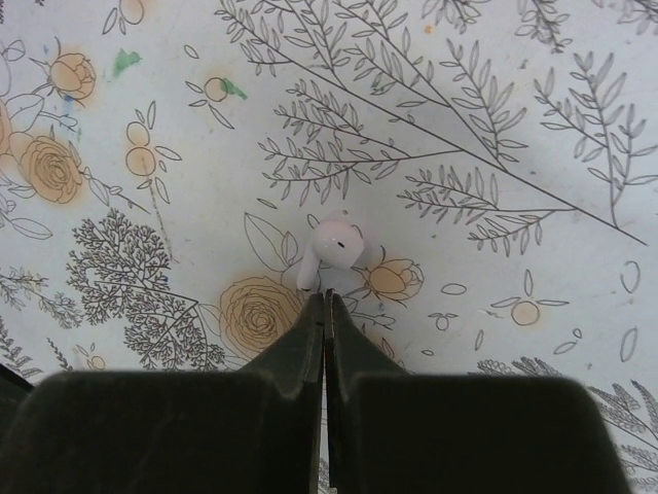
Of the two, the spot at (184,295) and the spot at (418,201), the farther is the spot at (184,295).
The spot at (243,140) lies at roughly 14.2 cm from the camera.
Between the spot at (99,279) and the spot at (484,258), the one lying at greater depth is the spot at (99,279).
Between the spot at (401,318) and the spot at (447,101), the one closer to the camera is the spot at (447,101).
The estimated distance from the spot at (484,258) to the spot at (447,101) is 5.3 cm.
